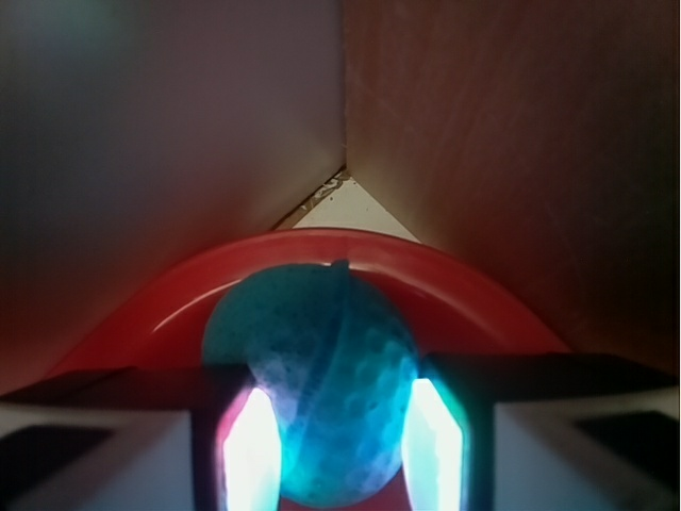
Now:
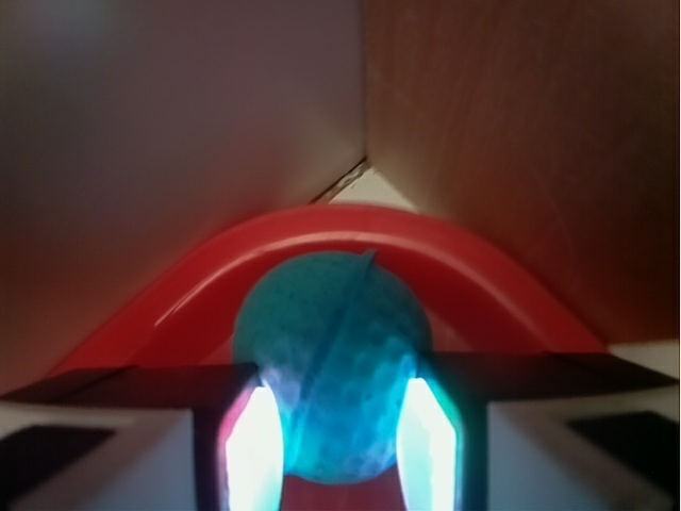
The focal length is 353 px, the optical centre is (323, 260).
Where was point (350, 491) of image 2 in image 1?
out of view
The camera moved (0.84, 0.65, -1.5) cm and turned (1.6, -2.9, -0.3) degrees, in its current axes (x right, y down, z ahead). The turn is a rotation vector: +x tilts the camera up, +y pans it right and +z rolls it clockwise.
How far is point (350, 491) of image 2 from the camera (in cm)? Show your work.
Same point in image 1: out of view, so can't triangulate
Estimated depth ≈ 8.2 cm
